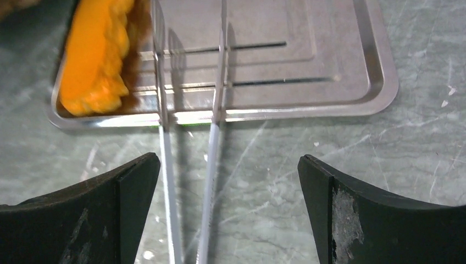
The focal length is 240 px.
Query: For this frame, decide whether the end effector is aligned with the metal tray at column 311, row 65 to within 0.05m. True or false?
Result: False
Query: How far is the orange-brown fake bread at column 93, row 88 displaced sideways from the gripper fingers (m)?
Result: 0.130m to the left
Query: Along the direction of approach, how far does the orange-brown fake bread at column 93, row 88 lie ahead of the tips (m)?
Result: 0.091m
Query: What distance along the pointing axis separates the jaws from the metal tray at column 311, row 65 (m)?
Result: 0.119m
